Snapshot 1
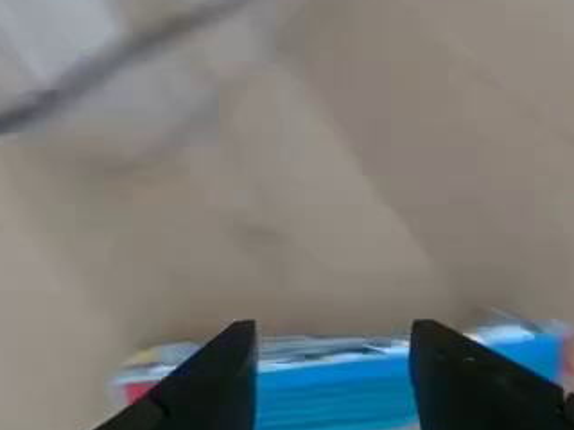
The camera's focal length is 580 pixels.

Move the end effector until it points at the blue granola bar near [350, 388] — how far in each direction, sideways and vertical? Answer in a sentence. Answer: To line the gripper up with the blue granola bar near [350, 388], it should move 0.9 centimeters to the right and 4.0 centimeters down.
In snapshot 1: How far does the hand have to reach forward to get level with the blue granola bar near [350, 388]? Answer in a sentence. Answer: The axial distance from the jaws to the blue granola bar near [350, 388] is 4.5 centimeters.
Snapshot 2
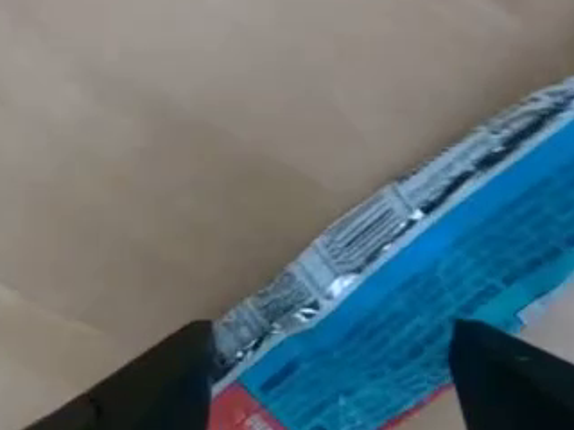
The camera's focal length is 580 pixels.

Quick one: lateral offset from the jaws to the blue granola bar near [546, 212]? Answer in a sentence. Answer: To be in line with the blue granola bar near [546, 212], the fingertips should slide 3.6 centimeters to the right.
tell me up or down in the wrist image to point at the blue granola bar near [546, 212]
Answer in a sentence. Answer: For the jaws to point directly at the blue granola bar near [546, 212], the camera frame direction is up.
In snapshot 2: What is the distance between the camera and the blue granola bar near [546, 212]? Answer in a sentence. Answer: As far as I can tell, the blue granola bar near [546, 212] is 10.3 centimeters from the camera.
